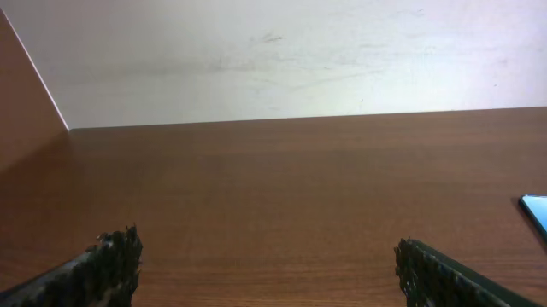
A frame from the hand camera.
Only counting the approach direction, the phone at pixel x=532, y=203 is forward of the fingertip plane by 7.8 inches.
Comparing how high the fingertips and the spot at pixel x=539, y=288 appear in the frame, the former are higher.
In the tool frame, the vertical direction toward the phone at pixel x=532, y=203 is down.
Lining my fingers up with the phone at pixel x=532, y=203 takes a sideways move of 12.2 inches right.
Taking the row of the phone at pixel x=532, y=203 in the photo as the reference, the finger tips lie below it.
